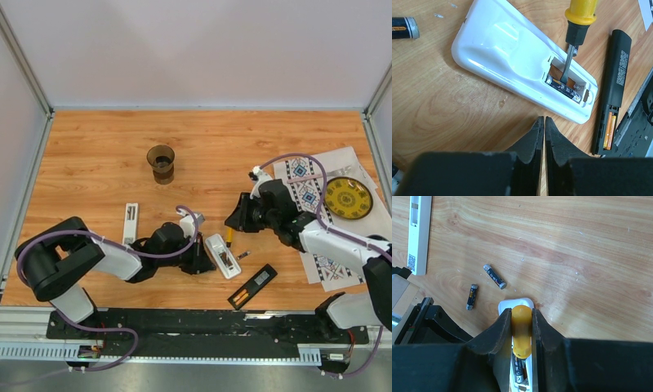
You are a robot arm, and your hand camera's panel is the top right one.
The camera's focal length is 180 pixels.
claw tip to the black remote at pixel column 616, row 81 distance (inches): 4.3
